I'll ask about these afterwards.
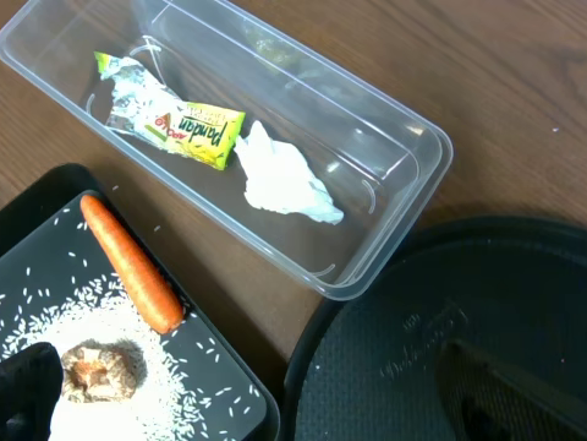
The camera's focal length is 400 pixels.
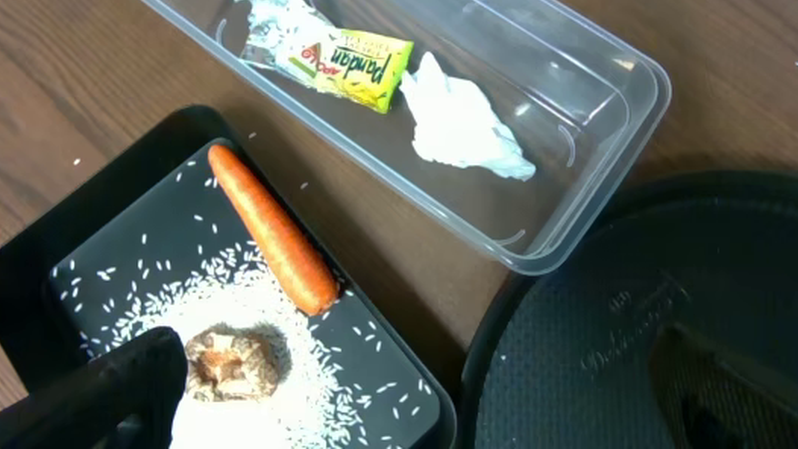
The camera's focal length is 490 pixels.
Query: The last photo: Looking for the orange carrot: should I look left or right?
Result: left
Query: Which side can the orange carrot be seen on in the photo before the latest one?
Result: left
